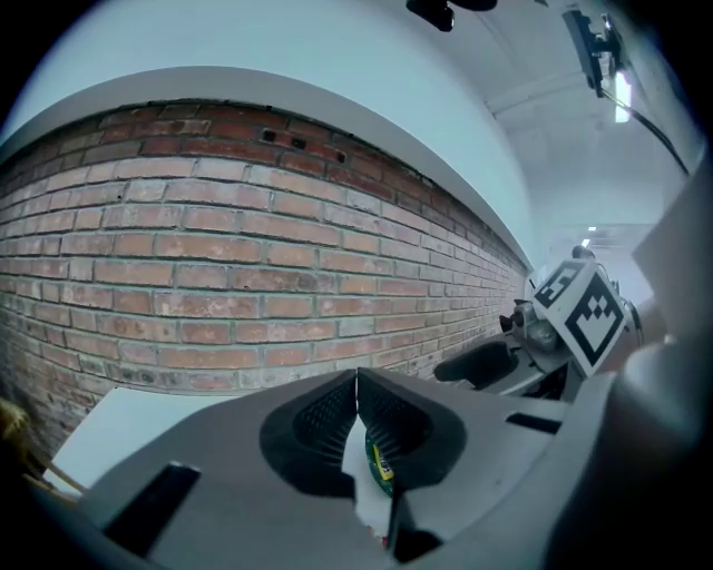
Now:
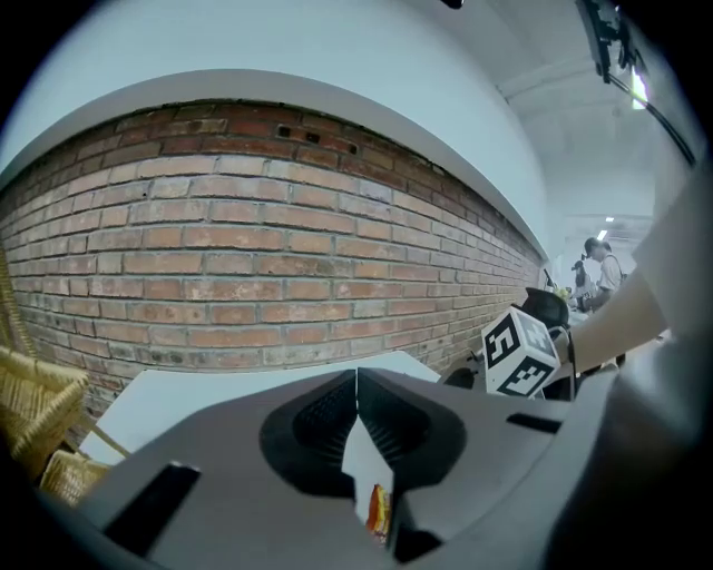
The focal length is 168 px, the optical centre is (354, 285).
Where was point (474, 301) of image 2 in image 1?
[463, 314]
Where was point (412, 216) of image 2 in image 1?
[401, 229]
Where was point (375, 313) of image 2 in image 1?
[363, 331]
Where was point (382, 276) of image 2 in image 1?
[370, 292]
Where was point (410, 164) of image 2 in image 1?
[399, 175]
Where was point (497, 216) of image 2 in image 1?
[484, 229]
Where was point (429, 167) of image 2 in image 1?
[418, 179]
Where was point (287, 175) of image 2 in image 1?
[269, 181]
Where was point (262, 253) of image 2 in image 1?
[237, 265]
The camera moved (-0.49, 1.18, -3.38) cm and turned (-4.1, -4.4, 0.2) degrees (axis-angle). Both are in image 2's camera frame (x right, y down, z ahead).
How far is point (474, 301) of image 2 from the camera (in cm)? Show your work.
Match in image 1: (463, 314)
Lens distortion: too large to triangulate
Depth by eye ≈ 78.0 cm
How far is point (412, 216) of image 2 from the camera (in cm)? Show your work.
Match in image 1: (401, 229)
Lens distortion: small
With the camera's turn undone = (401, 229) rotated by (4.1, 4.4, -0.2) degrees = (417, 213)
Parallax in x = 417 − 412 = 5 px, too small to triangulate
Depth by eye ≈ 53.1 cm
